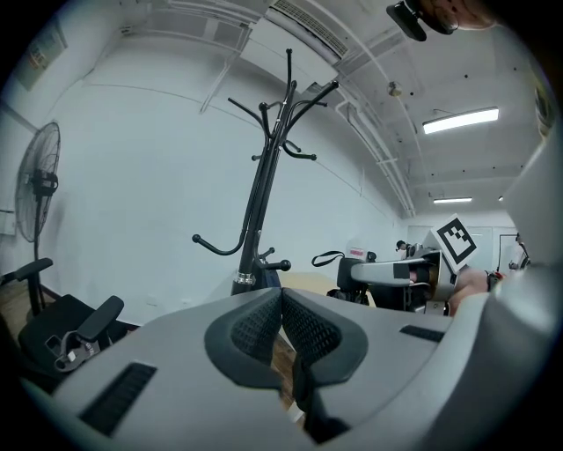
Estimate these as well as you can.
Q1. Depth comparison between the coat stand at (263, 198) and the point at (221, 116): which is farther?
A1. point at (221, 116)

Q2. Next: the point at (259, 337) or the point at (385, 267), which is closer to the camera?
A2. point at (259, 337)

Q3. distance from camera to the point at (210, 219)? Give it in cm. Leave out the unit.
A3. 103.8

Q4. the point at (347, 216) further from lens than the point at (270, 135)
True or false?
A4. True

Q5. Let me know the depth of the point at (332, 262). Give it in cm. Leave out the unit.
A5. 190.5

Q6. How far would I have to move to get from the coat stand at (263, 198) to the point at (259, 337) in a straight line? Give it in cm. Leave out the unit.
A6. 32.1

